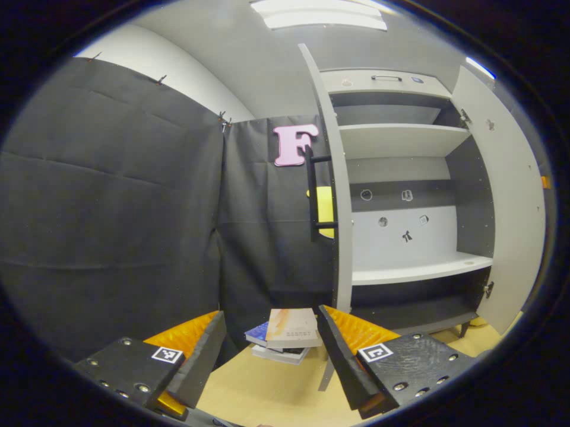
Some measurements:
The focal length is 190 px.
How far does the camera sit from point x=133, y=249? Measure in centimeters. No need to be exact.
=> 59 cm
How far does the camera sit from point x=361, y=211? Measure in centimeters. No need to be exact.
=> 72 cm
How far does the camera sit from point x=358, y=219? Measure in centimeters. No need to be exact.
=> 72 cm
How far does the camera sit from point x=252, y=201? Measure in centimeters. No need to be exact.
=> 114 cm
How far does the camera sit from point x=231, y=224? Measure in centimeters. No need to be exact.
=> 114 cm
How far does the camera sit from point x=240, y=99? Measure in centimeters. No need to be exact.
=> 242 cm
